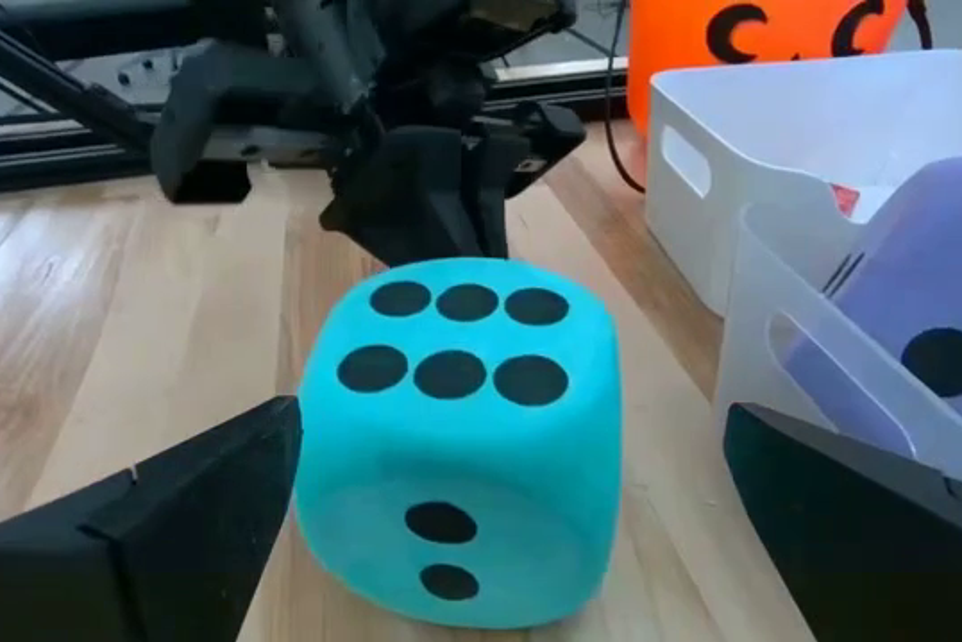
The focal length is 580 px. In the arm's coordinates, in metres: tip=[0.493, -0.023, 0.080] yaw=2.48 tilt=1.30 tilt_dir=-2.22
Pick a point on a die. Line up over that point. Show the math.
Die: pixel (458, 481)
Spot straight below the gripper: (518, 512)
Offset right in the picture ≈ -0.013 m
Offset up in the picture ≈ 0.005 m
Picture right, in the arm's axes = (cos(yaw), sin(yaw)) = (cos(2.48), sin(2.48)) = (-0.789, 0.614)
Picture up, in the arm's axes = (-sin(yaw), cos(yaw)) = (-0.614, -0.789)
Move = offset right × picture right + offset up × picture up = -0.013 × (-0.789, 0.614) + 0.005 × (-0.614, -0.789) = (0.007, -0.012) m
Goal = tip + move = (0.493, -0.023) + (0.007, -0.012) = (0.500, -0.035) m
Distance to move = √(0.007² + (-0.012)²) = 0.014 m
Lined up before moving (within 0.02 m)? 0.014 < 0.02, so yes
